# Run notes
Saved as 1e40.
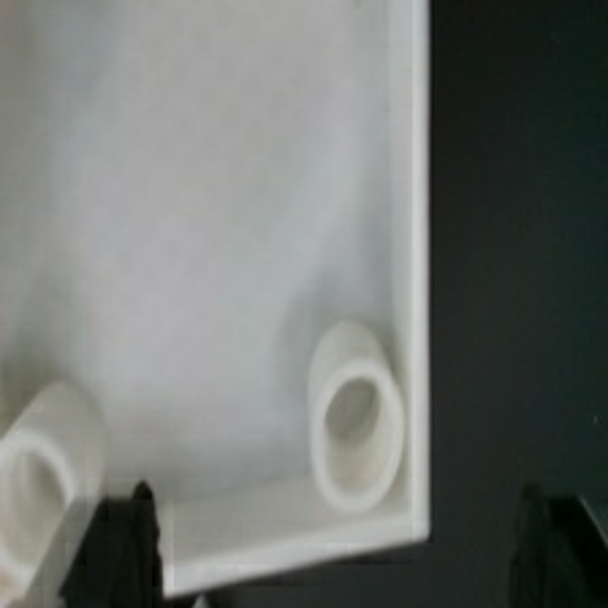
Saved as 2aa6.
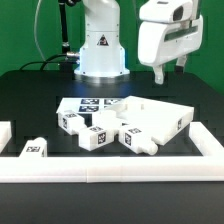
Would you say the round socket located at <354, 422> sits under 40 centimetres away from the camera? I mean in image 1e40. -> Yep.
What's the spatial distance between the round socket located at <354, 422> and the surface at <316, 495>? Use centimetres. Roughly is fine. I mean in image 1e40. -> Approx. 2 centimetres.
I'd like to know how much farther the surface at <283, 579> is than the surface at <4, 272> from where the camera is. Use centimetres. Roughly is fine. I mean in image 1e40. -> Approx. 3 centimetres.
